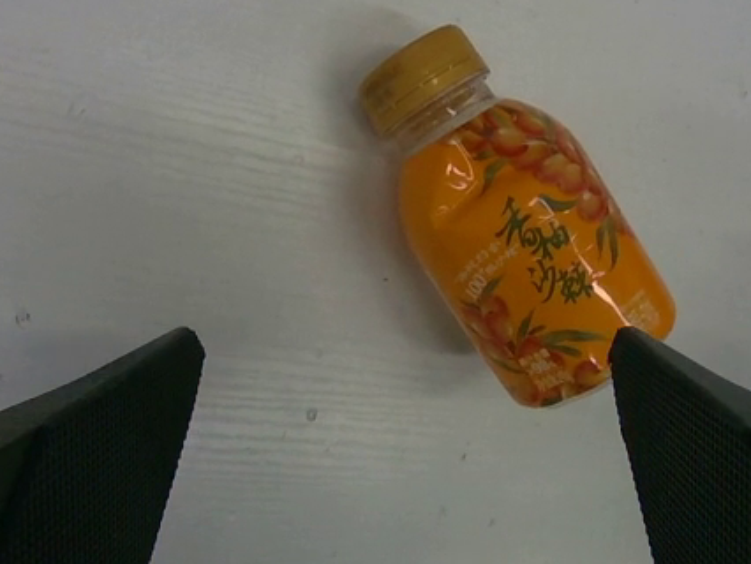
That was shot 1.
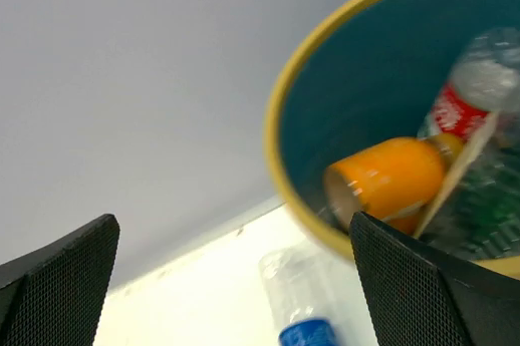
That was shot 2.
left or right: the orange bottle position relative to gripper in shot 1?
right

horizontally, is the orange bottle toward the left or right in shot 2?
right

